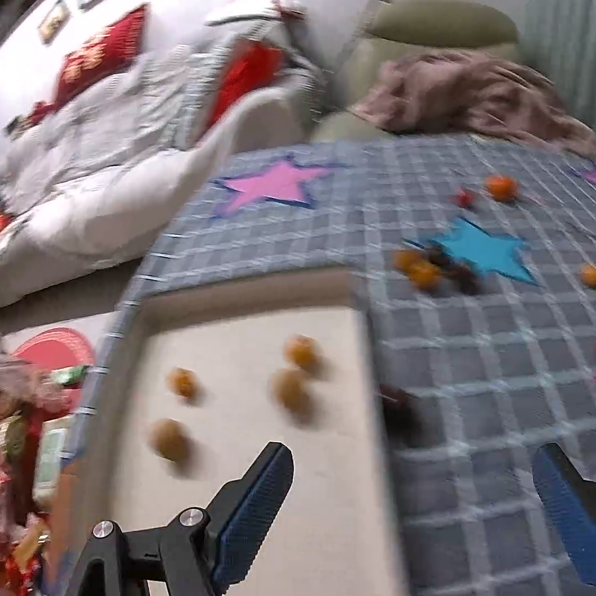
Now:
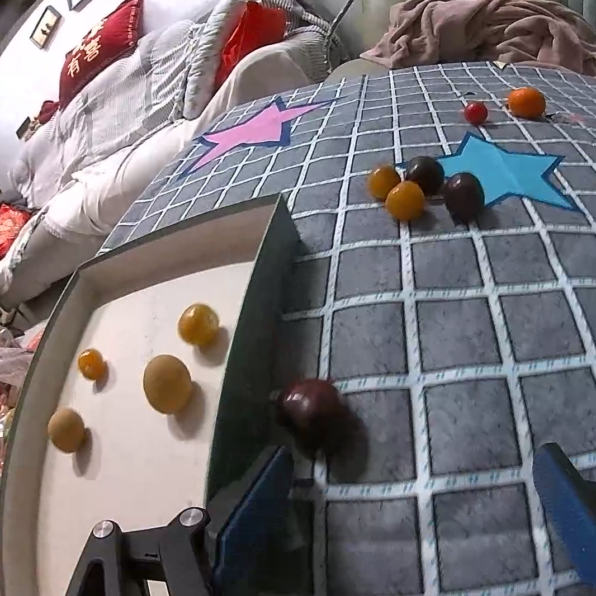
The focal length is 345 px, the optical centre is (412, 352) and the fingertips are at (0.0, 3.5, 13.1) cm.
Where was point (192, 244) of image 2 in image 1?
[272, 290]
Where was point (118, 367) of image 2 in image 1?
[210, 383]
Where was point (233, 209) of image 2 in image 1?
[318, 270]
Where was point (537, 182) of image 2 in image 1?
[509, 261]
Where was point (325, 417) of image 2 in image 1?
[403, 410]
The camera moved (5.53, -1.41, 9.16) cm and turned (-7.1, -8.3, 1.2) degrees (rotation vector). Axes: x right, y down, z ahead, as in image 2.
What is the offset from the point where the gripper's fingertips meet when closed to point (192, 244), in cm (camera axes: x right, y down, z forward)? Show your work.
Same point in image 1: (272, 290)
Lens distortion: too large to triangulate
Depth ≈ 17.9 cm
Right of the camera ≈ -14.0 cm
Down from the camera ≈ -6.9 cm
Offset = (right, down, depth) - fingertips = (-14.0, -6.9, 17.9) - (0.0, 3.5, 13.1) = (-14.0, -10.4, 4.8) cm
Between the fingers? no
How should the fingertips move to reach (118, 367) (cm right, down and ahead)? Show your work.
Same point in image 1: (210, 383)
Lens distortion: too large to triangulate
Depth ≈ 15.4 cm
Right of the camera ≈ -18.0 cm
Down from the camera ≈ 0.9 cm
Offset = (right, down, depth) - fingertips = (-18.0, 0.9, 15.4) - (0.0, 3.5, 13.1) = (-18.0, -2.6, 2.3) cm
Between the fingers? no
